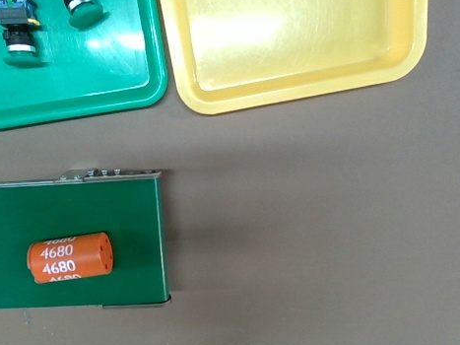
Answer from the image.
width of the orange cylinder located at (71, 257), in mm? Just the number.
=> 44
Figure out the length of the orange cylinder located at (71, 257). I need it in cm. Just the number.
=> 9.1
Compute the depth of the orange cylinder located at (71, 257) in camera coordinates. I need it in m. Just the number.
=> 0.405
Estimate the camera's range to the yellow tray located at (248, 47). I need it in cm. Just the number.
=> 42.2
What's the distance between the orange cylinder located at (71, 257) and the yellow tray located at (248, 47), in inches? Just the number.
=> 11.9
